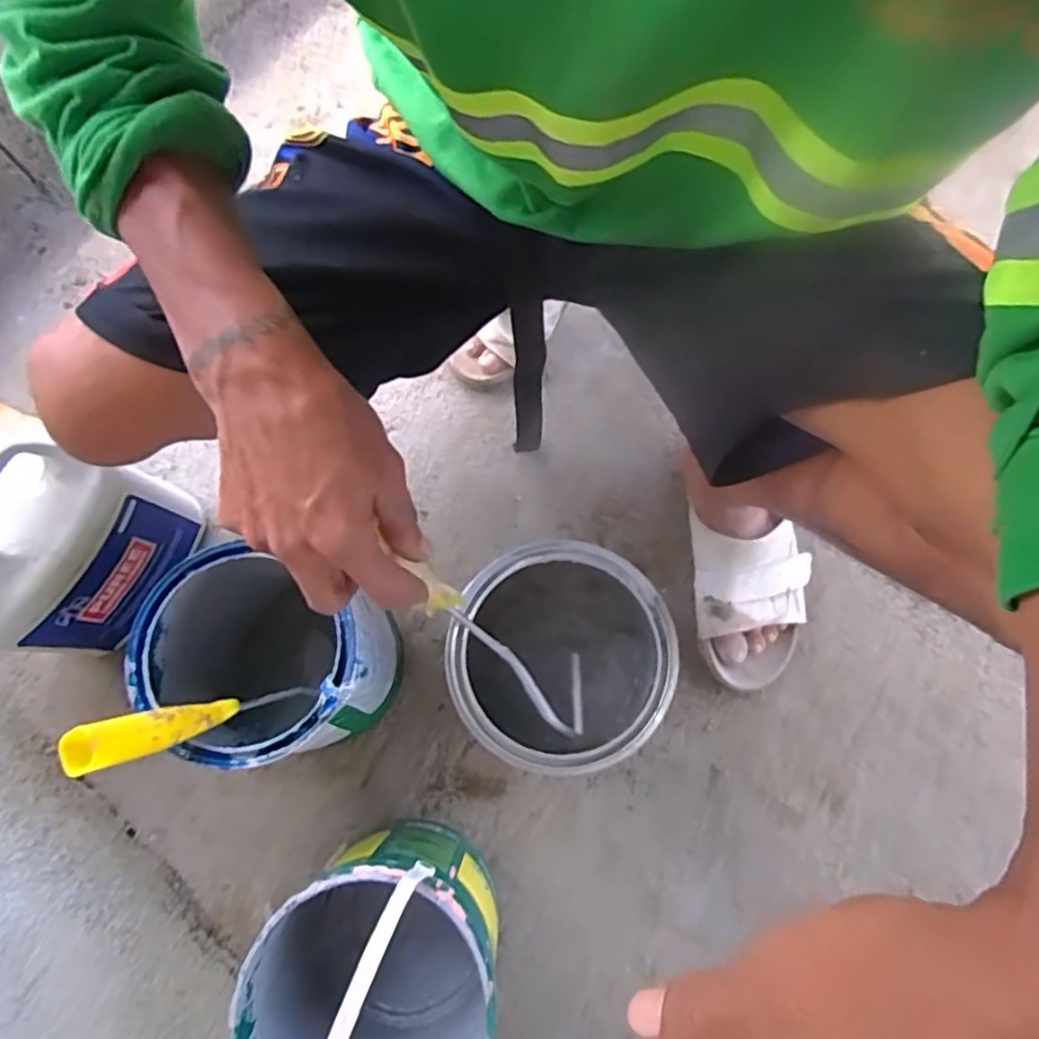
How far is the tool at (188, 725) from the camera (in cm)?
48.5
